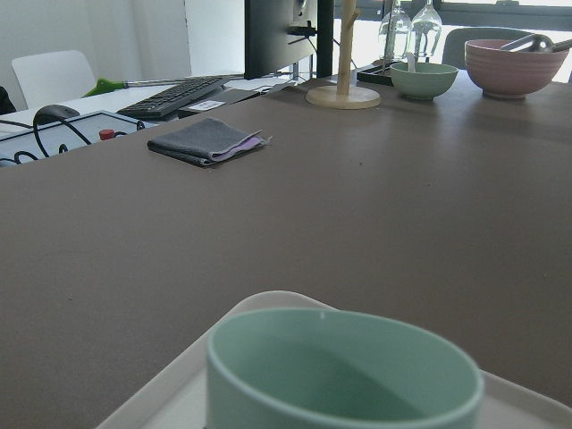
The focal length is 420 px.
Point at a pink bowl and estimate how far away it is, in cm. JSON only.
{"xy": [505, 73], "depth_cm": 80.0}
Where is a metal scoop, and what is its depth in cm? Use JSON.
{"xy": [533, 42], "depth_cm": 83.0}
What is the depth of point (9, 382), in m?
0.24
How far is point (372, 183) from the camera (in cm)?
48.8
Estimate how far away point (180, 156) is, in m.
0.55
